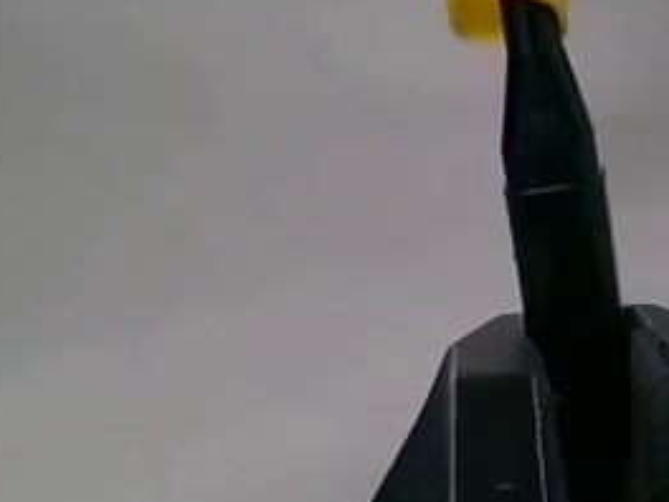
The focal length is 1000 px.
distance from camera to the thin black plastic marker located at (568,234)? A rough figure will do. Answer: 0.09 m.
i need the depth for the spot at (584,282)
A rough figure will do. Answer: 0.09 m.
How much distance separates the camera from the spot at (492,358)? A rough figure will do. Answer: 0.08 m.
What is the direct line distance between the spot at (584,282) and the spot at (424,447)? A rough figure will do. Answer: 0.02 m.
Report the depth value at the spot at (520,209). A rough figure will do. Answer: 0.09 m.
